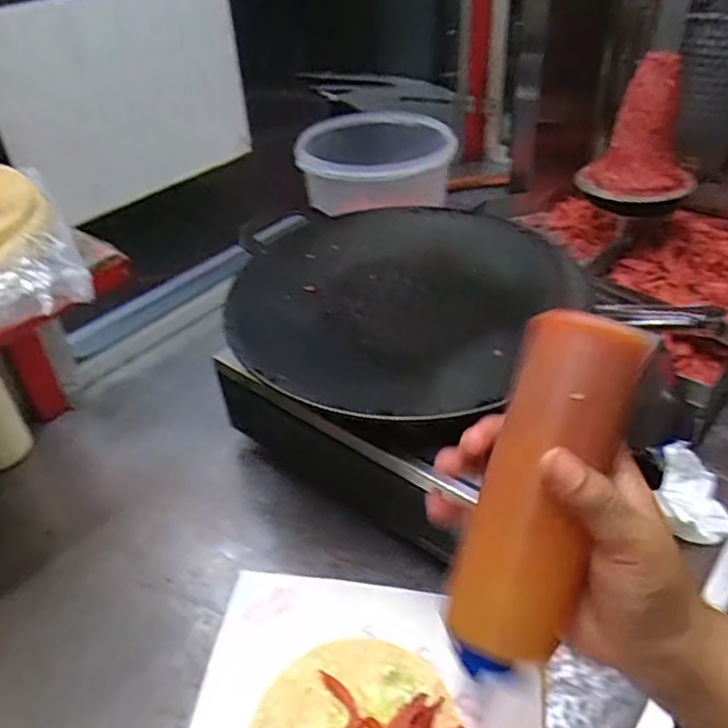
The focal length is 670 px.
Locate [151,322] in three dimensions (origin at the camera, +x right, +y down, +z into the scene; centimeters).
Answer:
(-28.0, -5.5, 87.8)

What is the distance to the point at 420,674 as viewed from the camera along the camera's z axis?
19.91 inches

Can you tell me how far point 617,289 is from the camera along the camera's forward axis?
0.78 m

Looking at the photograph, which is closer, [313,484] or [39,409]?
[313,484]

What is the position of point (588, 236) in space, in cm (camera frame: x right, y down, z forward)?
(32.0, -18.1, 95.1)

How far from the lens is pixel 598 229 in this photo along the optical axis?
966 millimetres

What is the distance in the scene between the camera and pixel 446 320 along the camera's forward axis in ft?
2.08

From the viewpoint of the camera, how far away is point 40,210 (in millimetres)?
485

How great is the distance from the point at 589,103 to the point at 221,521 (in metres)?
0.75

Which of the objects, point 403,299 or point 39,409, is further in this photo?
point 39,409

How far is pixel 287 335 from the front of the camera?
0.60m

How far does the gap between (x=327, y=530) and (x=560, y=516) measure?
34.2cm

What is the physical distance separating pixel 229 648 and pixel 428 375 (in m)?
0.27

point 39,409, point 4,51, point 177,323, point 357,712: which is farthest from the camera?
point 177,323

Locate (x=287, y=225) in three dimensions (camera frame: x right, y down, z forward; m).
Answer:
(-0.084, -0.153, 0.738)

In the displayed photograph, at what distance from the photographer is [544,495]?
311 millimetres

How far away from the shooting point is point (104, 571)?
2.006 feet

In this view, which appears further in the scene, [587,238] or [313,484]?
[587,238]

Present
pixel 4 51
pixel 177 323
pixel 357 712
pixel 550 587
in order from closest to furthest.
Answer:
1. pixel 550 587
2. pixel 357 712
3. pixel 4 51
4. pixel 177 323

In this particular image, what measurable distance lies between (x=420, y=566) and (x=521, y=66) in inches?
33.55

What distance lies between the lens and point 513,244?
68.9 cm

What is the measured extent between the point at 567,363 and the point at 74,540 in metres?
0.52

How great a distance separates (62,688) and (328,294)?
405mm
